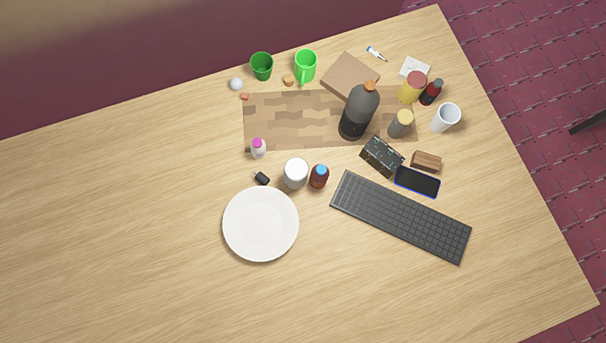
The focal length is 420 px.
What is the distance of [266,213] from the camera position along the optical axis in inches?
51.13

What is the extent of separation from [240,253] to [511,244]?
84.0cm

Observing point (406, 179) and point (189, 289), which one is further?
point (406, 179)

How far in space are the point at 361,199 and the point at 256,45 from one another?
0.79m

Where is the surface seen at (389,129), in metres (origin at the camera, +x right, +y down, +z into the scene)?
(0.281, -0.135, 1.360)

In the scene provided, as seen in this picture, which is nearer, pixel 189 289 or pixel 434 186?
pixel 189 289

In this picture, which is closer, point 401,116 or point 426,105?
point 401,116

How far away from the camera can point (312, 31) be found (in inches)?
68.72

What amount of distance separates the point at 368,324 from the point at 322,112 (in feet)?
2.22

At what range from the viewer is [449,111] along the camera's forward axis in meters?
1.35

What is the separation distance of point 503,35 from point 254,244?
1.89 metres

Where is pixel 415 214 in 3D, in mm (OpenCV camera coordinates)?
(351, 135, 1311)

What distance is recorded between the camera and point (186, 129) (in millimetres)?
1364

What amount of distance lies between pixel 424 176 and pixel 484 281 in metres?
0.36

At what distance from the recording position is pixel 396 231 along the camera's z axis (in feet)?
4.24

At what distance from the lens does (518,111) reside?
219.1 cm

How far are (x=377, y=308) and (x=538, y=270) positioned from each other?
20.39 inches

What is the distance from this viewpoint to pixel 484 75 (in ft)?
7.34

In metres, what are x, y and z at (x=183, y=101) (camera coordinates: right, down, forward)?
(-0.396, -0.233, 1.391)

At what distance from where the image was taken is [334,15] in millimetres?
1694

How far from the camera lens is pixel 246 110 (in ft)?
4.57
